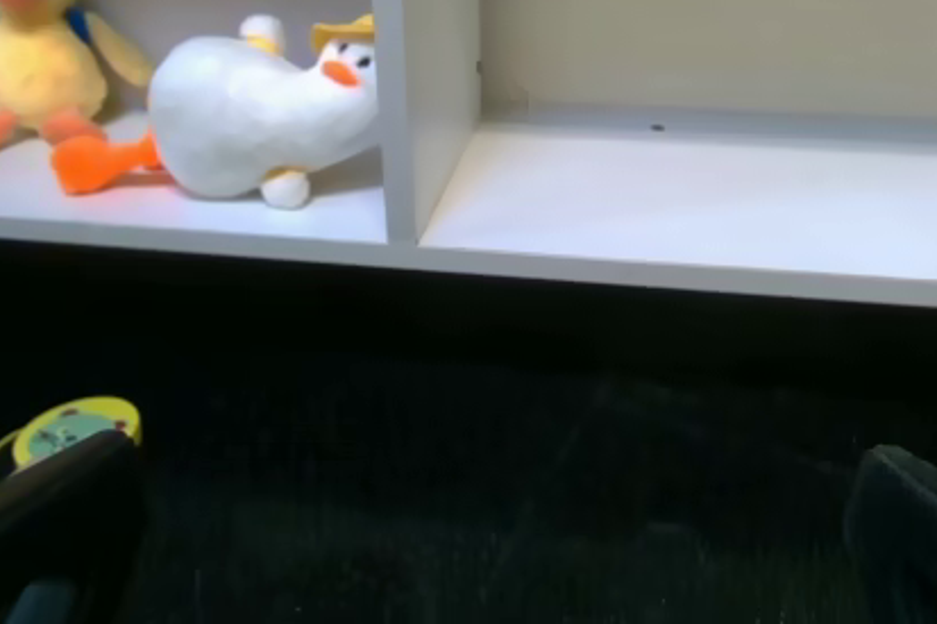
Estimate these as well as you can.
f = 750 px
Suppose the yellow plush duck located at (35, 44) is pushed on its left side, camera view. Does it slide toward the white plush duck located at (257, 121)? Yes.
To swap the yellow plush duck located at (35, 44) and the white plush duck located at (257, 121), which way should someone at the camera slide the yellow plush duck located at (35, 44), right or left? Right.
